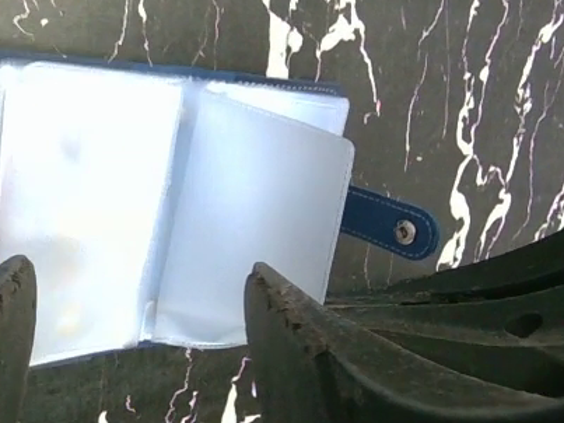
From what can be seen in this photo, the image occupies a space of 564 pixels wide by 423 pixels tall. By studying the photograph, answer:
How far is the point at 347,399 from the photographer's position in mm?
81

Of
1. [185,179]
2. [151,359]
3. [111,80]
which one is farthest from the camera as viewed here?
[151,359]

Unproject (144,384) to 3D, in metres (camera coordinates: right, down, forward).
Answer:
(-0.054, 0.068, 0.233)

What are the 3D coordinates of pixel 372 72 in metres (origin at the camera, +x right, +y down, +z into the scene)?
(0.037, -0.059, 0.270)

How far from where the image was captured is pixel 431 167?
32.4 cm

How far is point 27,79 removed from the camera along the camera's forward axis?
0.156m

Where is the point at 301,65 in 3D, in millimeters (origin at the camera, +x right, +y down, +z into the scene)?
(7, -56, 240)

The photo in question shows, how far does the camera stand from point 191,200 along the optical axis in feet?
0.686

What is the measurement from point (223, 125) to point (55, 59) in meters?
0.062

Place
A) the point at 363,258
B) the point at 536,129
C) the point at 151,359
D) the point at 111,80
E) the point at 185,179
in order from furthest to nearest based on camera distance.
the point at 536,129 > the point at 363,258 > the point at 151,359 > the point at 185,179 > the point at 111,80

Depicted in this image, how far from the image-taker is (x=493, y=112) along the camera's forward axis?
1.138ft

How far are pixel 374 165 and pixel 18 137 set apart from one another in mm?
174

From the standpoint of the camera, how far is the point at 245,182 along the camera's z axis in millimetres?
213

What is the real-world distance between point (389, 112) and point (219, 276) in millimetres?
118

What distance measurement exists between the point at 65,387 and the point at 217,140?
0.103 meters

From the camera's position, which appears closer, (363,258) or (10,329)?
(10,329)

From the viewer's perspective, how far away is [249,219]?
217mm

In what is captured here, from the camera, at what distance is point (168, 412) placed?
0.812 ft

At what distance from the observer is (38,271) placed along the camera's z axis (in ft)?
0.574

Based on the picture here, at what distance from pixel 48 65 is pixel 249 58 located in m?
0.081

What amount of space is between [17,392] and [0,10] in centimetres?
10.2

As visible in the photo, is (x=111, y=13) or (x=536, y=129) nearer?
(x=111, y=13)

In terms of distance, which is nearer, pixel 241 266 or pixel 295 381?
pixel 295 381
